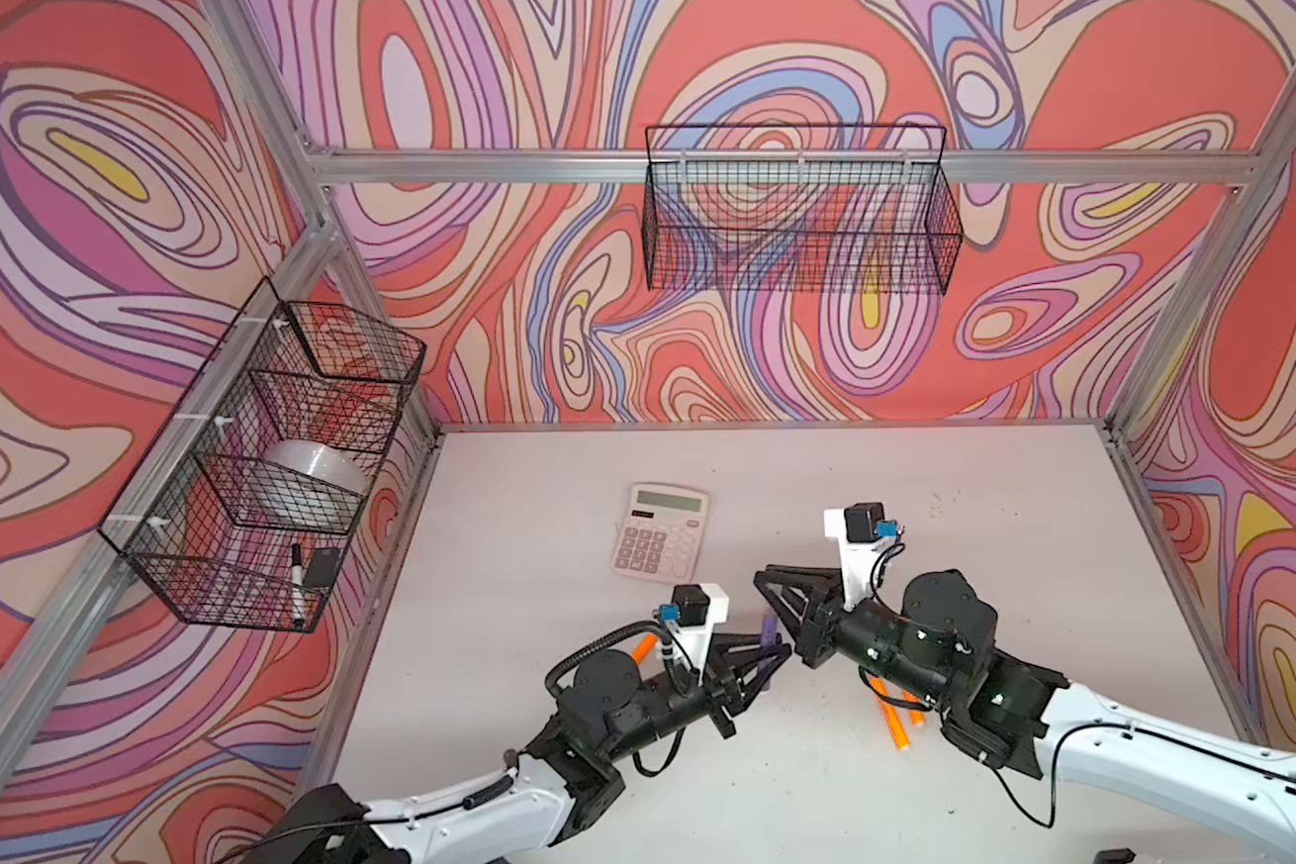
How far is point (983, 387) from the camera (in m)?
1.24
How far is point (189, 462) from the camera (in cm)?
67.7
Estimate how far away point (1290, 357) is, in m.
0.90
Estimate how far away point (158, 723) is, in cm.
69.0
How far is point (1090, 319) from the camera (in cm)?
114.4
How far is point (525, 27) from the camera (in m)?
0.83
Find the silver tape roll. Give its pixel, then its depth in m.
(331, 467), 0.746 m
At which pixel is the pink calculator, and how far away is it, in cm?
(658, 536), 106.3 cm
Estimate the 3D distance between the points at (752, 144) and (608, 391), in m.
0.46
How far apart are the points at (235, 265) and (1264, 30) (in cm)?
120.1
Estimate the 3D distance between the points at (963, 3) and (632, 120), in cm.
40.7
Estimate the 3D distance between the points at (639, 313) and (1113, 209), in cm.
69.3
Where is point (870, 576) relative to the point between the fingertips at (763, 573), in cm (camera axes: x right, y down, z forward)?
9.5, -0.4, -5.9
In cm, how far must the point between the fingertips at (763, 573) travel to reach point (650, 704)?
16.3
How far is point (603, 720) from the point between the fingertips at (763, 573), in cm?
20.5
